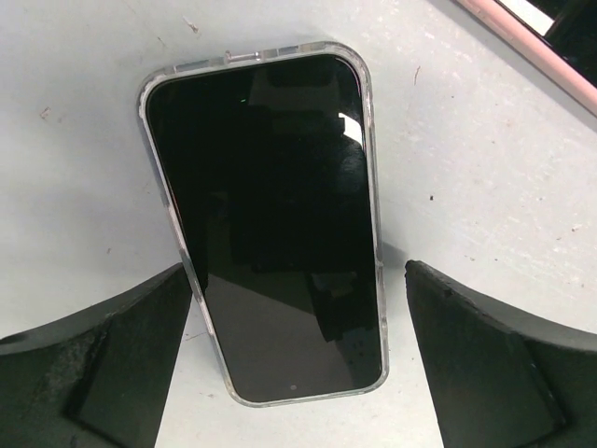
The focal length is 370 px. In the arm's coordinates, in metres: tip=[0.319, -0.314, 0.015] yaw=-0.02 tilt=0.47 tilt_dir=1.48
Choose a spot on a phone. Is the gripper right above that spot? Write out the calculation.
Phone: pixel (259, 135)
Going straight down, the gripper lands at: (297, 270)
Gap right in the image ≈ -0.012 m
Gap up in the image ≈ 0.056 m
Image right, in the arm's axes = (cos(yaw), sin(yaw)) = (cos(-0.02), sin(-0.02)) = (1.000, -0.020)
Image up, in the arm's axes = (-sin(yaw), cos(yaw)) = (0.020, 1.000)
Move = gap right × image right + gap up × image up = -0.012 × (1.000, -0.020) + 0.056 × (0.020, 1.000) = (-0.011, 0.056) m
New position = tip + move = (0.319, -0.314) + (-0.011, 0.056) = (0.308, -0.258) m
Distance to move = √((-0.011)² + 0.056²) = 0.057 m
Lined up (within 0.02 m)? 0.057 ≥ 0.02, so no
